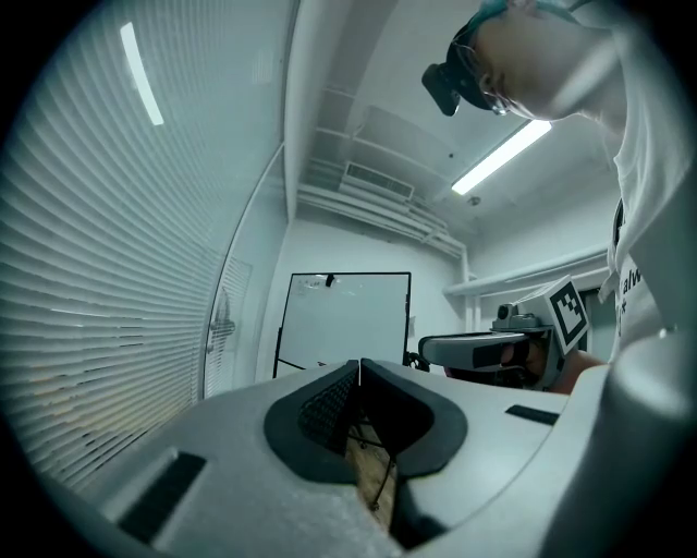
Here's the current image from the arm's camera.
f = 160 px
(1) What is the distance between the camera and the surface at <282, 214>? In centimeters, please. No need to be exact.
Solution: 155 centimeters.
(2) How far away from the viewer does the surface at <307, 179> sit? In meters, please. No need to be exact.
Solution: 2.04 meters.
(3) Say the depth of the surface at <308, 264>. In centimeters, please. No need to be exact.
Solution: 210 centimeters.
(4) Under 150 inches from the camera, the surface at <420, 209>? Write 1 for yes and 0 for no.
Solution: 1
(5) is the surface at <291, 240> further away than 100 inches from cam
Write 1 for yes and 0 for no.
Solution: 0
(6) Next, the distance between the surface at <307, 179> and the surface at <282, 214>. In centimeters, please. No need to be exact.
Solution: 87 centimeters.
